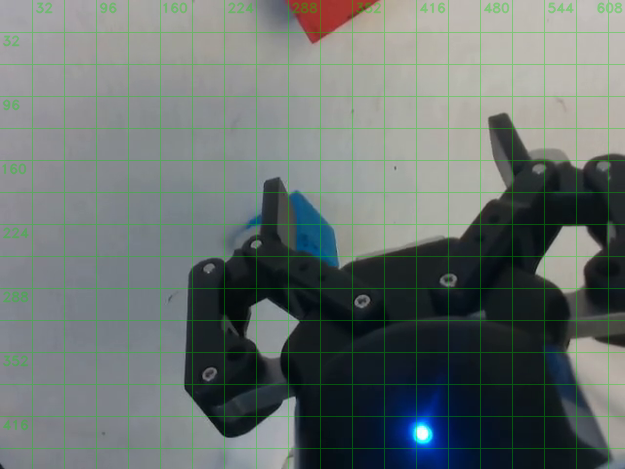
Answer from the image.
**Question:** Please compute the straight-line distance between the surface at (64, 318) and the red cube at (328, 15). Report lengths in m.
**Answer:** The segment joining the surface at (64, 318) and the red cube at (328, 15) has a length of 0.350 m.

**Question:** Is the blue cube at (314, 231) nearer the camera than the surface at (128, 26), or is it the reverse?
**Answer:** Of the blue cube at (314, 231) and the surface at (128, 26), the camera is closer to the surface at (128, 26).

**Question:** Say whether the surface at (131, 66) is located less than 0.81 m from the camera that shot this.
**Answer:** yep

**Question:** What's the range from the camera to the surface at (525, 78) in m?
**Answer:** Measured from the camera, the surface at (525, 78) is 0.408 m away.

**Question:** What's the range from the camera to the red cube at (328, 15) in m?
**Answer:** The z-distance from the camera to the red cube at (328, 15) is 0.321 m.

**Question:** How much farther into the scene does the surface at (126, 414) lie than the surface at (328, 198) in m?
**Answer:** Subtracting the depth of the surface at (328, 198) from that of the surface at (126, 414) gives 0.148 m.

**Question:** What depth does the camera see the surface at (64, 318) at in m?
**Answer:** The estimated depth of the surface at (64, 318) from the camera is 0.516 m.

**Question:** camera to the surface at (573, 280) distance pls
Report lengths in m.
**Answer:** The z-distance from the camera to the surface at (573, 280) is 0.533 m.

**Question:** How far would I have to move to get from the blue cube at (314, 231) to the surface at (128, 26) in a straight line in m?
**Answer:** Measured point to point, the blue cube at (314, 231) and the surface at (128, 26) are 0.181 m apart.

